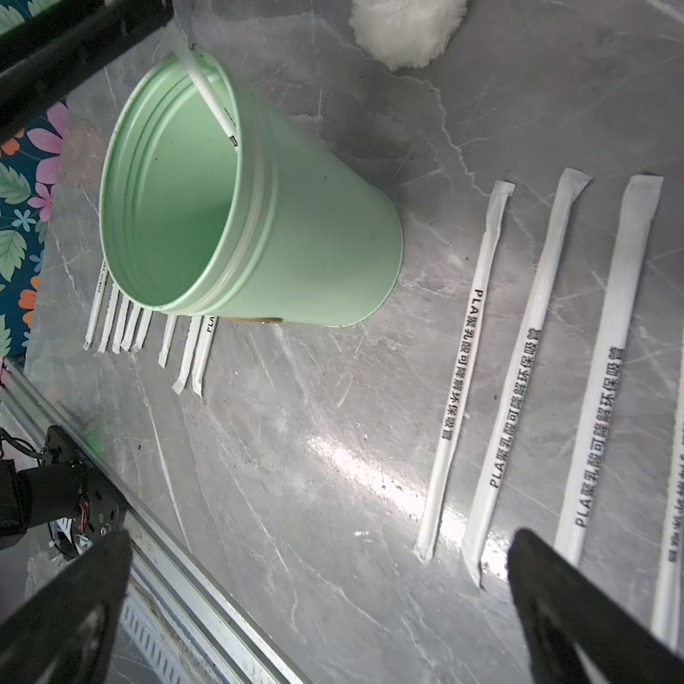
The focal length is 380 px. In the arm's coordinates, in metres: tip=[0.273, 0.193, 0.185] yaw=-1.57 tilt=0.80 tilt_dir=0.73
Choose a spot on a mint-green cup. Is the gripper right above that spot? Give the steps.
Mint-green cup: at (253, 231)
Going straight down, the gripper lands at: (469, 446)
Error right in the image ≈ -0.045 m
Error up in the image ≈ 0.093 m
Image right, in the arm's axes = (cos(yaw), sin(yaw)) = (cos(-1.57), sin(-1.57)) = (0.001, -1.000)
Image up, in the arm's axes = (-sin(yaw), cos(yaw)) = (1.000, 0.001)
Move = error right × image right + error up × image up = -0.045 × (0.001, -1.000) + 0.093 × (1.000, 0.001) = (0.093, 0.045) m
New position = tip + move = (0.273, 0.193) + (0.093, 0.045) = (0.366, 0.238) m
Length of the move = √(0.093² + 0.045²) = 0.103 m
Lined up (within 0.02 m)? 0.103 ≥ 0.02, so no
